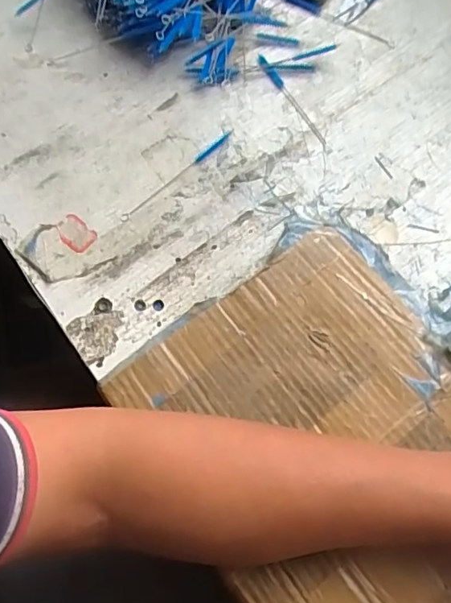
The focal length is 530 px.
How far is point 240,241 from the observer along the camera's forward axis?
43.6cm

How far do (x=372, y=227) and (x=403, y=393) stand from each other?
5.41 inches

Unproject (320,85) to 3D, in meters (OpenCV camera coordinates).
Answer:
(0.091, -0.207, 0.492)

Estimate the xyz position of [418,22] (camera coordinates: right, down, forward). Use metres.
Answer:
(0.198, -0.286, 0.519)

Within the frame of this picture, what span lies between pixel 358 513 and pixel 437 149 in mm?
320

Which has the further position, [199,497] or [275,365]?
[275,365]

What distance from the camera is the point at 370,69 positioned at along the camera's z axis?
19.65 inches

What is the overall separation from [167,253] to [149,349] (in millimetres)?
83

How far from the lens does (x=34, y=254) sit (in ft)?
1.438

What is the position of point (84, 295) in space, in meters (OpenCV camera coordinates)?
(-0.113, -0.006, 0.423)

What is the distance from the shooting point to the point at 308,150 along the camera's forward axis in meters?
0.465

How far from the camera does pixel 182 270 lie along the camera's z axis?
1.404 feet

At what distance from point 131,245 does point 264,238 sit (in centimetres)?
11.0

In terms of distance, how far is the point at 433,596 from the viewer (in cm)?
33.8

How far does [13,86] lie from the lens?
507 millimetres

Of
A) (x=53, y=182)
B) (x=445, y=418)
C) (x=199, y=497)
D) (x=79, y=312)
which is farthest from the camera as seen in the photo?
(x=53, y=182)

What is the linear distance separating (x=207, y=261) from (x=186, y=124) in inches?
5.61

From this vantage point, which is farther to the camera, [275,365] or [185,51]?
[185,51]

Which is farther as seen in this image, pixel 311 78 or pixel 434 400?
pixel 311 78

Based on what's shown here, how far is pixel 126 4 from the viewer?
18.39 inches

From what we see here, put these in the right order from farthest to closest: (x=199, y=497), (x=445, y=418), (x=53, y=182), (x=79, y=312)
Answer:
1. (x=53, y=182)
2. (x=79, y=312)
3. (x=445, y=418)
4. (x=199, y=497)

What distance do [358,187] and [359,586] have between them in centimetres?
29.6

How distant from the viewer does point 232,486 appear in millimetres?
304
